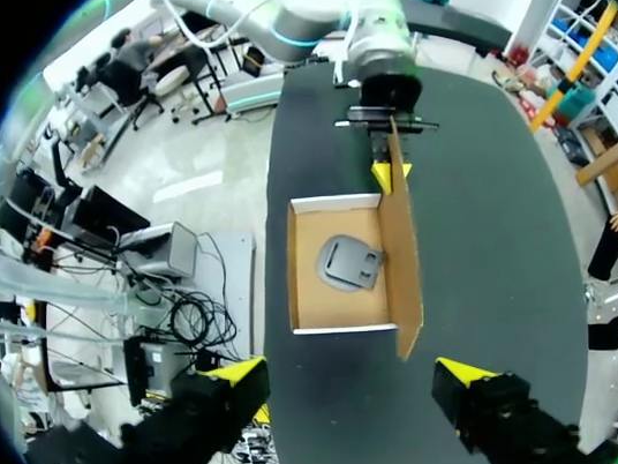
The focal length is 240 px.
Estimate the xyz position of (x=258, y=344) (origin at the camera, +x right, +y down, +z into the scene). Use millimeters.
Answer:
(-245, 502, 1007)

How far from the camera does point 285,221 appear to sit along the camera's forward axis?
411mm

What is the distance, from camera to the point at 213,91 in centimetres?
193.1

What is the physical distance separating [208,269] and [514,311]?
1.199 m

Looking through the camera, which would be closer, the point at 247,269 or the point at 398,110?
the point at 398,110

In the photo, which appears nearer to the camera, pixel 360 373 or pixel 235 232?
pixel 360 373

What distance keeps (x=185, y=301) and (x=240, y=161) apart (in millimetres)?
909

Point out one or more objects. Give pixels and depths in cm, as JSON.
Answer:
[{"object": "box", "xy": [308, 315], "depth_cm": 34.5}]

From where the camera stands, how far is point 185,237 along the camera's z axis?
107.5 centimetres

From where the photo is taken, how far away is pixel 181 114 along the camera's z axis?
1.881 meters

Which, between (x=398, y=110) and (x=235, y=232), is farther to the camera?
(x=235, y=232)

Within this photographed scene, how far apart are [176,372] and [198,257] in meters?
0.570

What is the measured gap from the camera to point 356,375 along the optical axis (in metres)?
0.301

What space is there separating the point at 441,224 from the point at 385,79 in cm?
26.4

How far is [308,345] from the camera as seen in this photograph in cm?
32.9

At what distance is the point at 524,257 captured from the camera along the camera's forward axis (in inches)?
12.71

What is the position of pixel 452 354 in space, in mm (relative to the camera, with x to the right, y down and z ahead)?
(218, 185, 288)

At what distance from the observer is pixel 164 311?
3.291 feet
